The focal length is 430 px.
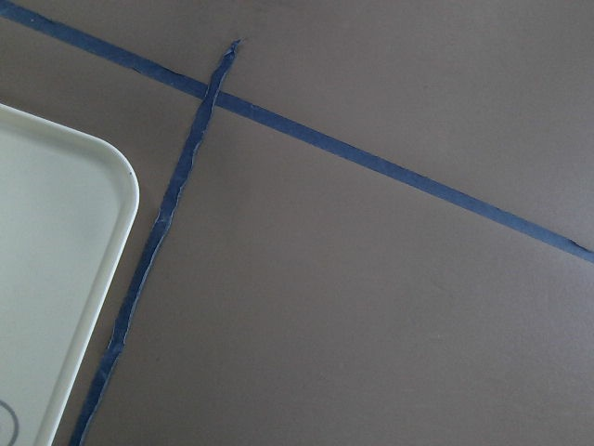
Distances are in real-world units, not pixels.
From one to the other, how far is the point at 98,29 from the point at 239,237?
0.495ft

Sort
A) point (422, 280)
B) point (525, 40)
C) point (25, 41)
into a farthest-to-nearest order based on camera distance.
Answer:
1. point (525, 40)
2. point (422, 280)
3. point (25, 41)

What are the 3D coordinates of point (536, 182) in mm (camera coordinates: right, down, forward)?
(181, -32, 326)

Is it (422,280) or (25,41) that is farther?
(422,280)

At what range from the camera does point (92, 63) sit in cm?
25.7

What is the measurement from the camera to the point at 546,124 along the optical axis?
32.9cm

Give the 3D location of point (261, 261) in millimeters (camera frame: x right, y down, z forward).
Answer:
(-23, 23, 278)

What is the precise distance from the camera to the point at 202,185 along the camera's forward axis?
270 mm

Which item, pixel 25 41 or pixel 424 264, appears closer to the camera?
pixel 25 41

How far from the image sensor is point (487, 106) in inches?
12.48

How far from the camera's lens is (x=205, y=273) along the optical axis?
27.0 cm

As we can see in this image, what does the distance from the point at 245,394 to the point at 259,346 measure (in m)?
0.031

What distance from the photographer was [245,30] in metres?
0.278

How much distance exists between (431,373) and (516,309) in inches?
3.21

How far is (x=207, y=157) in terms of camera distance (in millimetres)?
271

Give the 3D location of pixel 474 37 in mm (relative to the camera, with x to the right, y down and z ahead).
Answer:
(130, -138, 316)

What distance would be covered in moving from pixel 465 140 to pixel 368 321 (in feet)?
0.485

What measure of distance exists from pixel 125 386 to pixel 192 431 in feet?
0.163

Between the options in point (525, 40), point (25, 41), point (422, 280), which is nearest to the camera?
point (25, 41)

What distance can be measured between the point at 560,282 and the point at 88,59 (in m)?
0.363

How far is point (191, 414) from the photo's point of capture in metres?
0.266

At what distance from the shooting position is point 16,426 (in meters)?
0.242

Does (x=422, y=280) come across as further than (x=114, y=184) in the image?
Yes
